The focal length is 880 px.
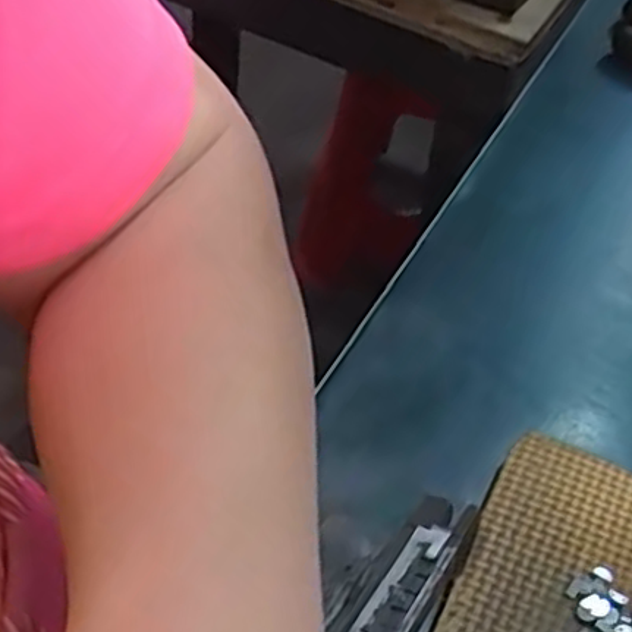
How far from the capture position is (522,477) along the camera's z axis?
0.298 metres

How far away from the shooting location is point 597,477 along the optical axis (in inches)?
11.80

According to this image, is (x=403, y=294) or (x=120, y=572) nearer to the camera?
(x=120, y=572)

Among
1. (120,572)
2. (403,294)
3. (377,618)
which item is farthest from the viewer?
(403,294)

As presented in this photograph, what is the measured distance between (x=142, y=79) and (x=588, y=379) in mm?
205

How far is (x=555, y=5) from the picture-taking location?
57.2 centimetres

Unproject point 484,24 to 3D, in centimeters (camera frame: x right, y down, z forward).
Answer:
(10.0, -17.0, 54.3)

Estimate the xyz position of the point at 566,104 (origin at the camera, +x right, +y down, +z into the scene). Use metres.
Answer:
(0.130, -0.108, 0.471)

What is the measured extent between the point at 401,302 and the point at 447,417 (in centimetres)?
5.9

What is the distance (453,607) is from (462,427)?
0.080 metres

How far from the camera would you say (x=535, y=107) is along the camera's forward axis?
461 mm

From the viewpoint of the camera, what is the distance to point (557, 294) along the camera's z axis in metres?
0.372

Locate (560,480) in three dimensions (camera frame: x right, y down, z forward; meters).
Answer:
(0.085, 0.057, 0.298)

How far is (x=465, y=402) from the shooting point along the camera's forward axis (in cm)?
33.6

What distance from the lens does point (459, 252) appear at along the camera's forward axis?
38.5cm

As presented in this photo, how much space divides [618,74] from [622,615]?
338 millimetres

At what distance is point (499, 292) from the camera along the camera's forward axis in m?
0.372

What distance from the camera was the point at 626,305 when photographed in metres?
0.375

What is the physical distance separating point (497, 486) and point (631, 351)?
0.105 metres

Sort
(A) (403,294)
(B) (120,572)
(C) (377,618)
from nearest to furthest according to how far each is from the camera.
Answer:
(B) (120,572) < (C) (377,618) < (A) (403,294)

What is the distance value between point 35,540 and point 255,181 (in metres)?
0.161
